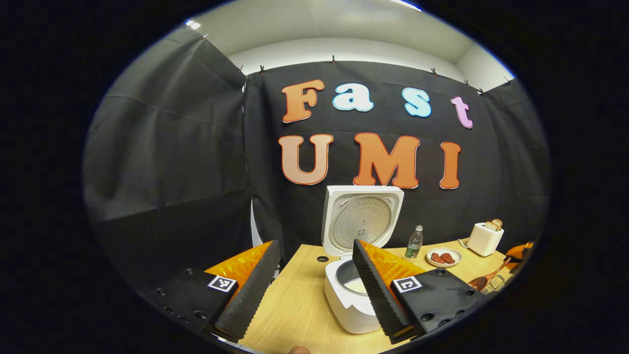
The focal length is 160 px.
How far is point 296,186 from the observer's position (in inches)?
36.43

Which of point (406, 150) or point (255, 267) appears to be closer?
point (255, 267)

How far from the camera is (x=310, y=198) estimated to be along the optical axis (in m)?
0.898

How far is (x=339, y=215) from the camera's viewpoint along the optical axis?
0.391 metres

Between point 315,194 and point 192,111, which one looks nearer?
point 192,111

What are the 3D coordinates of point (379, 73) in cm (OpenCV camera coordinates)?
(42.1, -76.5, 71.4)

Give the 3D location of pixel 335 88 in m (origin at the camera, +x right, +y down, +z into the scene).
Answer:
(0.136, -0.629, 0.801)

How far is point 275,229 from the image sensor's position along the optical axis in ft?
3.321

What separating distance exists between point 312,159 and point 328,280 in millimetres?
689

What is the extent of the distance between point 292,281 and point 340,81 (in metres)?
1.196

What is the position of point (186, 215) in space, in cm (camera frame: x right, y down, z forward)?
(-51.2, 16.4, 46.7)

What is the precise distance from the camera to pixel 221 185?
0.722 metres

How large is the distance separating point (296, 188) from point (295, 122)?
450 millimetres

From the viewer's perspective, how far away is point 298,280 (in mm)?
478

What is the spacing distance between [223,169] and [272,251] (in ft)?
2.542

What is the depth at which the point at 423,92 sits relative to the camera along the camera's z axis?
2.126 ft

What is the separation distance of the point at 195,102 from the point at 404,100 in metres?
1.105

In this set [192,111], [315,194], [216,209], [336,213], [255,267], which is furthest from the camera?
[315,194]

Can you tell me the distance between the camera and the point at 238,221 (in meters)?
0.835

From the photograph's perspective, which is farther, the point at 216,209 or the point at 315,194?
the point at 315,194

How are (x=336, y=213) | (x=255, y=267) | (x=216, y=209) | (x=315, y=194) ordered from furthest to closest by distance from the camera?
1. (x=315, y=194)
2. (x=216, y=209)
3. (x=336, y=213)
4. (x=255, y=267)

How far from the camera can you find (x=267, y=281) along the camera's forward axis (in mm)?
95

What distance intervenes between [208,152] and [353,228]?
0.723 metres
